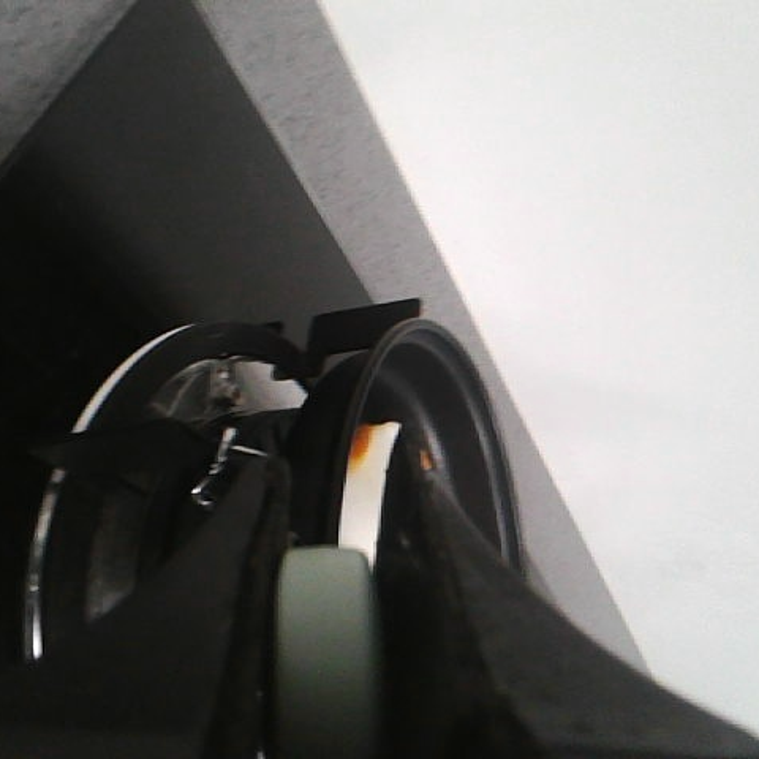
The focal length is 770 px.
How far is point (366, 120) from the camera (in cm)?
43.6
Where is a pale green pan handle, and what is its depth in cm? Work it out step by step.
Position in the image: (328, 660)
Edge pixels: (275, 653), (378, 653)
Span in pixels = 378 − 275 = 103 px
Real span ≈ 1.2 cm
Distance = focal length × real span ÷ span in pixels = 770 × 1.2 ÷ 103 = 9.0 cm
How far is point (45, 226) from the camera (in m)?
0.231
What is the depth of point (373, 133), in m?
0.444
